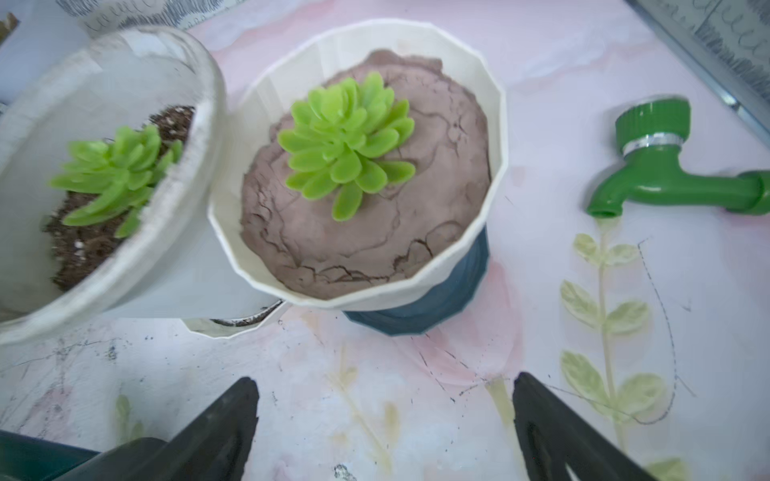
| the green tap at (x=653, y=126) approach depth from fingertips (m) | 0.137 |
| the green tap offset left or right of the fingertips (m; positive means left) | -0.188 |
| Up/down to aim the jaws at the green tap (camera frame) | up |
